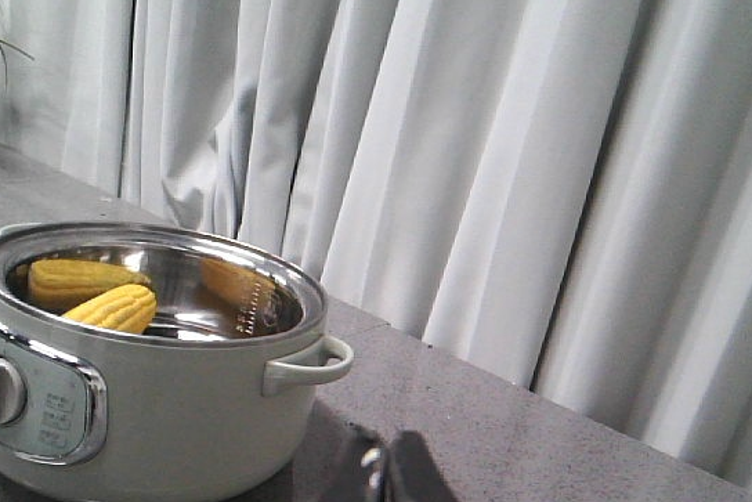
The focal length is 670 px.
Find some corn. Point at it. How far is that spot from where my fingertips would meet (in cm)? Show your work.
Where the fingertips would meet: pixel (393, 477), depth ≈ 11.7 cm
Corn: pixel (62, 284), depth ≈ 53.7 cm
Forward = object depth − fingertip depth = 53.7 − 11.7 = 42.0 cm
Right of the fingertips ≈ -25.8 cm
Down from the fingertips ≈ -4.0 cm
Straight-line distance = √(forward² + right² + down²) = √(42.0² + (-25.8)² + (-4.0)²) = 49.5 cm
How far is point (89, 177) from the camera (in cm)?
123.1
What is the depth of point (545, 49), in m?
0.71
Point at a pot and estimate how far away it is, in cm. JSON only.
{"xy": [177, 415], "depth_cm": 40.9}
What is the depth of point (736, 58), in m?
0.66
